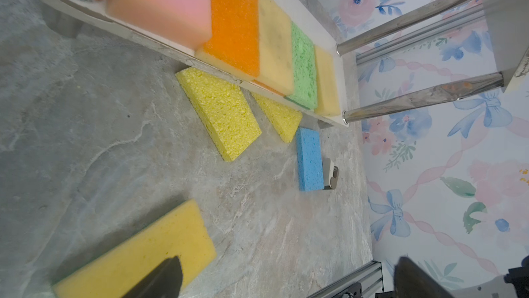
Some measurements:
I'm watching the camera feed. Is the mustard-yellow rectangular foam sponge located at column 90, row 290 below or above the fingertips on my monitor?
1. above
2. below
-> 2
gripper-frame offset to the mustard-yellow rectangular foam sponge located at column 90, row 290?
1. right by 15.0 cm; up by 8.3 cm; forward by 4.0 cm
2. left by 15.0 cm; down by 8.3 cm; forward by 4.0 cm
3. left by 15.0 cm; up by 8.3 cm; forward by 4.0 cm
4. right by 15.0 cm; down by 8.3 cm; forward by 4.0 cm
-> 2
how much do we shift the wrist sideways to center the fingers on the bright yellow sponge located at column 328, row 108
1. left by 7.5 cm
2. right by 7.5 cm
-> 2
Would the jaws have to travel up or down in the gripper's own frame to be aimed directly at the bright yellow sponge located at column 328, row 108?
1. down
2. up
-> 1
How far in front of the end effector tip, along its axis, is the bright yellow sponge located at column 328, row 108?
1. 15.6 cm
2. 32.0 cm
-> 2
